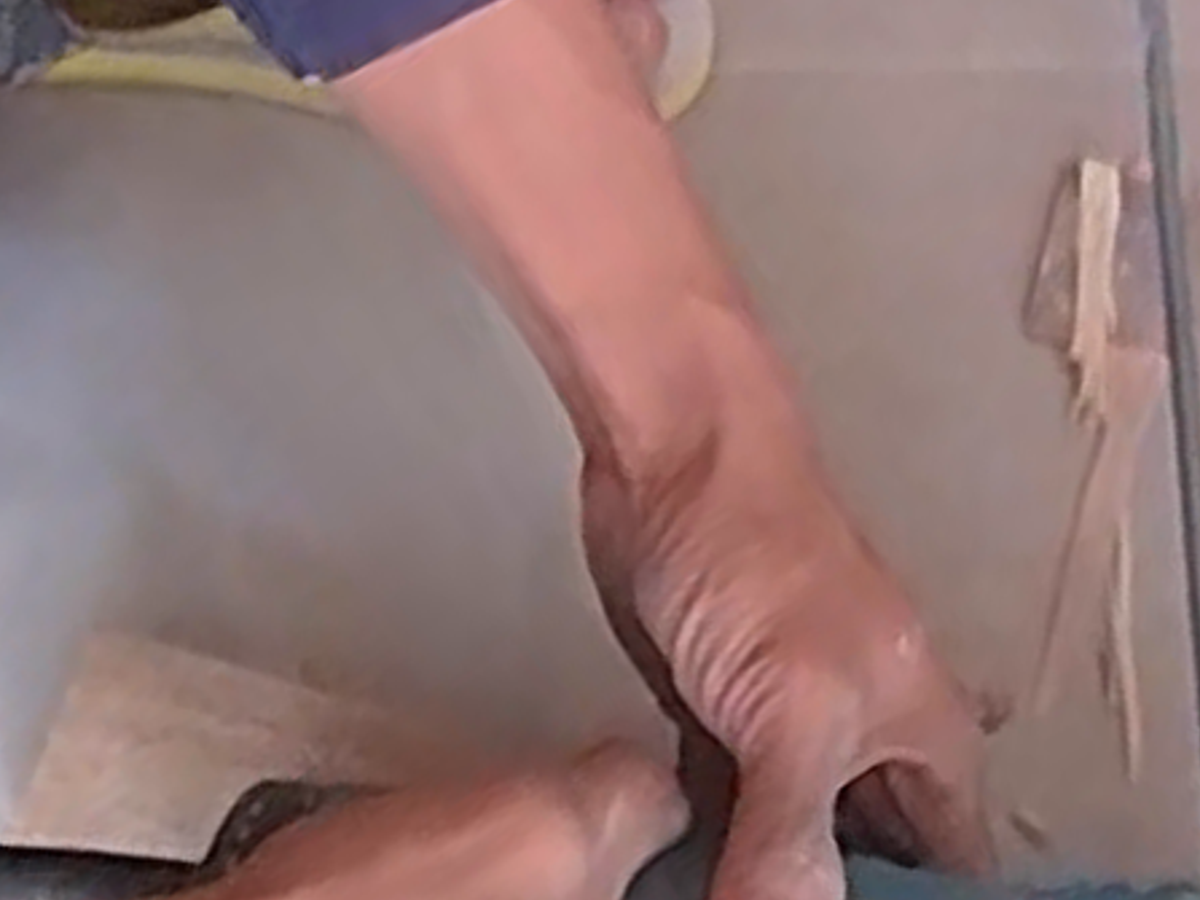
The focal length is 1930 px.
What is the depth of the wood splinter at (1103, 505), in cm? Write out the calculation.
Edges: (1114, 158), (1122, 763)
True span ≈ 15.6 cm
Span in pixels = √((1122 - 1114)² + (763 - 158)²) = 605 px
Depth = focal length × true span / span in pixels = 1930 × 15.6 / 605 = 49.8 cm
